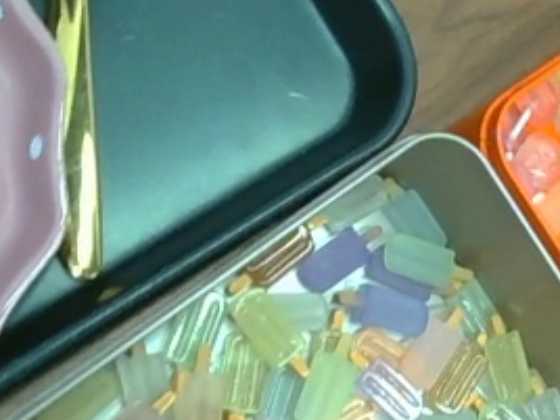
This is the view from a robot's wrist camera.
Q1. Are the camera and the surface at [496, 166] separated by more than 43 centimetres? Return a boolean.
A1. false

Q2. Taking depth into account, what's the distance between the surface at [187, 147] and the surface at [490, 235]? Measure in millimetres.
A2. 110

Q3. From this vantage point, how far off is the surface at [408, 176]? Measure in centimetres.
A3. 30.4

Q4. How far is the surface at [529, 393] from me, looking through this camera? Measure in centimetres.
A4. 30.4

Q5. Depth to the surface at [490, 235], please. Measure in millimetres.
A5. 285

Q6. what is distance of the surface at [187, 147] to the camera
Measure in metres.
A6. 0.295

